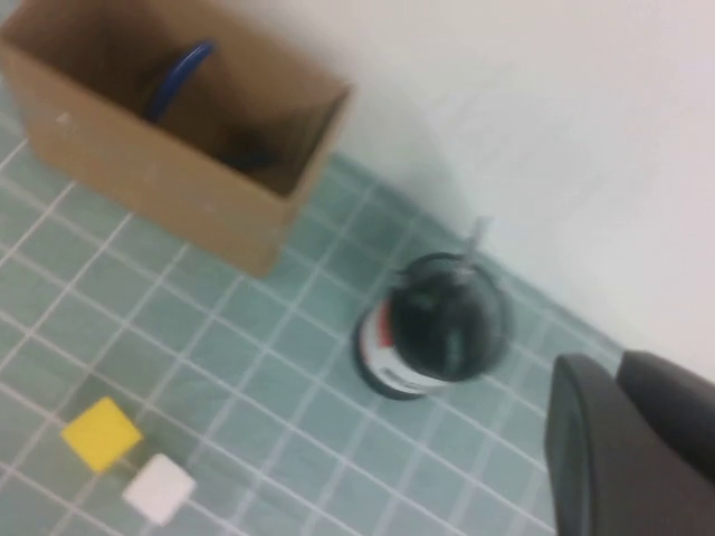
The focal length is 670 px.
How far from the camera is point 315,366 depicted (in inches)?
22.31

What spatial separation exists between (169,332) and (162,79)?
231 millimetres

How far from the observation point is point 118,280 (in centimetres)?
54.7

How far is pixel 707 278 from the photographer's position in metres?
0.55

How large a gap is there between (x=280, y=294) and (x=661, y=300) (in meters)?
0.33

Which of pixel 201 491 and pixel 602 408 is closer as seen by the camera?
pixel 602 408

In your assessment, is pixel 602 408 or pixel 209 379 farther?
pixel 209 379

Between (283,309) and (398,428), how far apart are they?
0.14 m

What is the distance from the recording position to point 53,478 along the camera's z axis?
1.550 ft

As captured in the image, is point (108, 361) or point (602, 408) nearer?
point (602, 408)

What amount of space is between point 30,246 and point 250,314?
7.12 inches

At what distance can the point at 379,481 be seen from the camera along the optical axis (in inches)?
21.49

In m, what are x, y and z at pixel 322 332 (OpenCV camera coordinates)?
(-0.022, 0.050, 0.585)

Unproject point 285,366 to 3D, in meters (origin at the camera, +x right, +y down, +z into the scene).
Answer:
(-0.052, 0.076, 0.561)

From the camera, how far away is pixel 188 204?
524mm

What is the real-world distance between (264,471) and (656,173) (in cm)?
36.7

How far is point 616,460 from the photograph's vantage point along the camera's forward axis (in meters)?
0.08

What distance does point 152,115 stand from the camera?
57.2cm

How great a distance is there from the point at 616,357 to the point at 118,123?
0.50 meters

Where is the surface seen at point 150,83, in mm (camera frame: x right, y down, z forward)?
(-180, -175, 615)

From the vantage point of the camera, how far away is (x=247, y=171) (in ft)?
2.06
